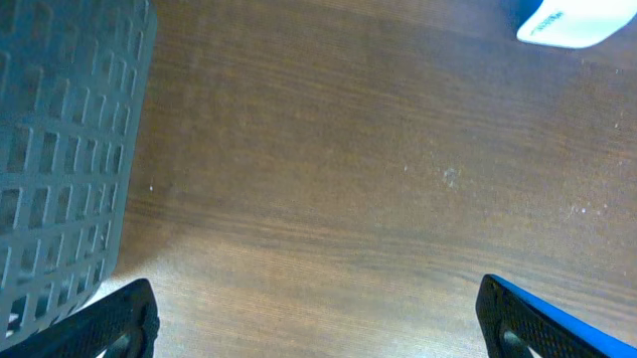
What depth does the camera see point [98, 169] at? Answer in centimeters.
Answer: That's 27.5 centimeters.
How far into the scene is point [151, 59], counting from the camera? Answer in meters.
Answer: It's roughly 0.354 meters from the lens.
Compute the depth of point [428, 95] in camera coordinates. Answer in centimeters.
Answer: Depth: 36.0 centimeters.
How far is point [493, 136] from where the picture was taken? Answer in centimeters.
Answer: I'd estimate 36.1 centimeters.
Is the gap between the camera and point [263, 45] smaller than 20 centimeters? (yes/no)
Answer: No
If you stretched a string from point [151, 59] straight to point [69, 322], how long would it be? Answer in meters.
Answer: Best guess: 0.349 meters.
